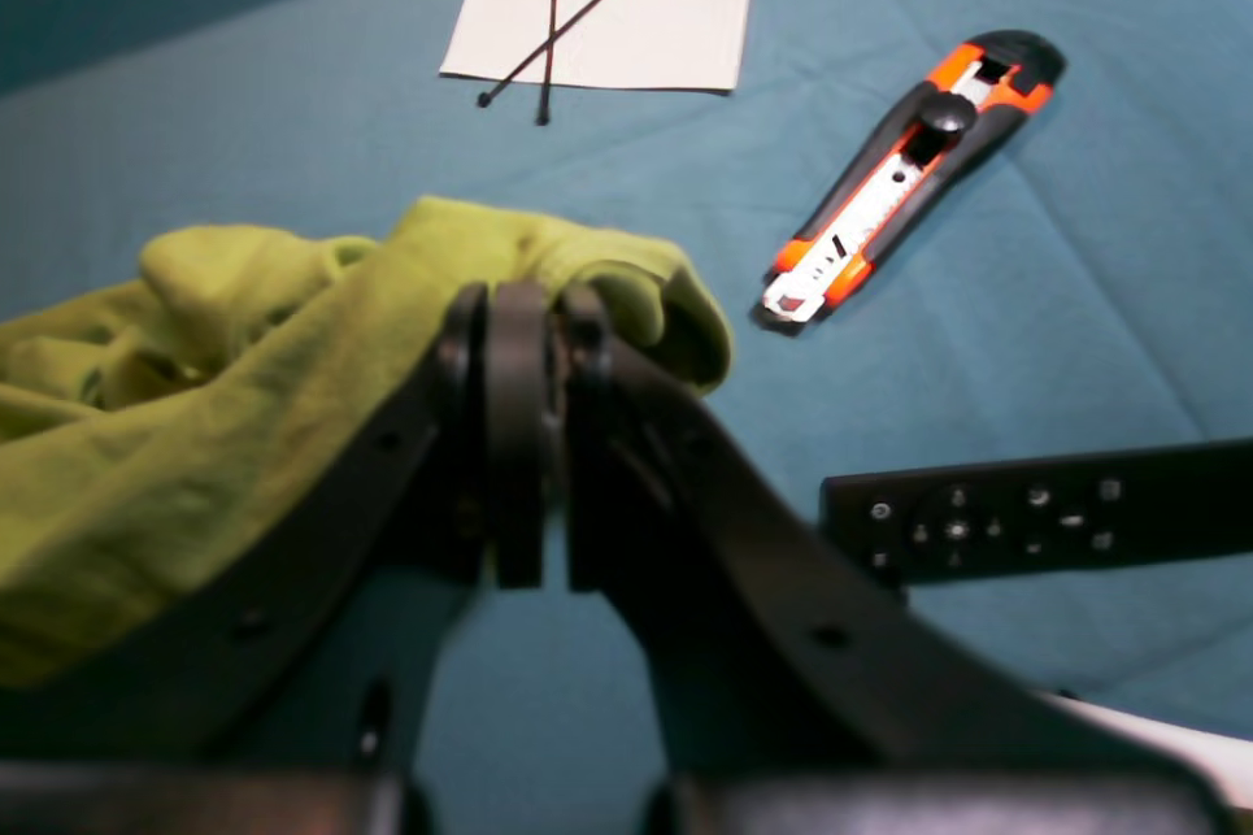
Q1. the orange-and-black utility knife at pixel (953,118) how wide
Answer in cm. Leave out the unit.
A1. 3.7

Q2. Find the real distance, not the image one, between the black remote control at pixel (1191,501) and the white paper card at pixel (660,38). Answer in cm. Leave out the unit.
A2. 27.3

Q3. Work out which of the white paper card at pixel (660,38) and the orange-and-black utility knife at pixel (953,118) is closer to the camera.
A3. orange-and-black utility knife

